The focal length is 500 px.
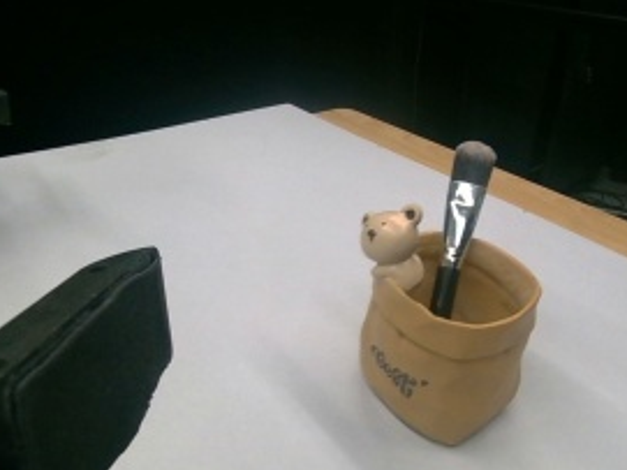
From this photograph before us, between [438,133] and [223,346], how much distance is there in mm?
1503

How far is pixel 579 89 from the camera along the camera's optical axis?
1457 mm

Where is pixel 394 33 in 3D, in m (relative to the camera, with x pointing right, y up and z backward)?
(0.227, 0.560, -1.374)

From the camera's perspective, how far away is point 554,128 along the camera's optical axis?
58.34 inches

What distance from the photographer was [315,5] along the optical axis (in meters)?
1.175

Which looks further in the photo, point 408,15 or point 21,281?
point 408,15

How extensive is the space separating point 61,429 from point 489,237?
0.389 meters

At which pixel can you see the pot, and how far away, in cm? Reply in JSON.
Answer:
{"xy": [445, 353], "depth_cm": 21.0}

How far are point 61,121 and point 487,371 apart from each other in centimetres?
91.1

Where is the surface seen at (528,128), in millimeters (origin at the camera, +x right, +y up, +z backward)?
(676, 334, -1511)

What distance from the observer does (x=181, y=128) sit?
63.1 centimetres

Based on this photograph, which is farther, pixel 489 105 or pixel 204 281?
pixel 489 105

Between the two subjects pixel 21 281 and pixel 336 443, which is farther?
pixel 21 281

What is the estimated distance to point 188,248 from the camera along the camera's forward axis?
399 millimetres

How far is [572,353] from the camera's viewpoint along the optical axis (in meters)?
0.292

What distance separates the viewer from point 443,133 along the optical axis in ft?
5.540

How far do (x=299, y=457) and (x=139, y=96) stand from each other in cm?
89.5

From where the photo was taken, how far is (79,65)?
2.960 feet

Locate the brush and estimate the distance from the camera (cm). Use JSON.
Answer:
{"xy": [461, 223], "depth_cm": 24.9}
